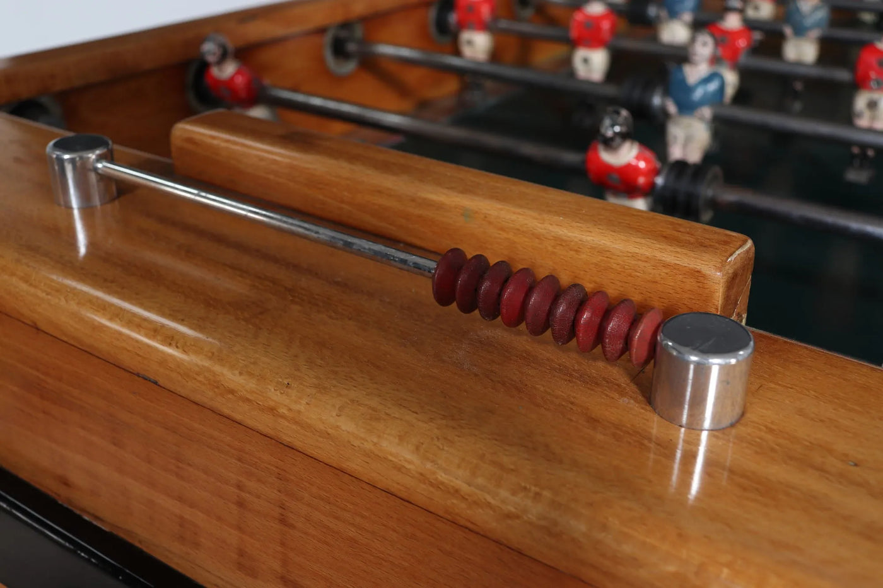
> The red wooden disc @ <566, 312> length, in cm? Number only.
2.4
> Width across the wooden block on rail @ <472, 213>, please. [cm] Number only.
3.4
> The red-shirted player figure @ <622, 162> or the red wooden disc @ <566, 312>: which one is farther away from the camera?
red-shirted player figure
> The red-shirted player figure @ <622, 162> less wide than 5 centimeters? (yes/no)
yes
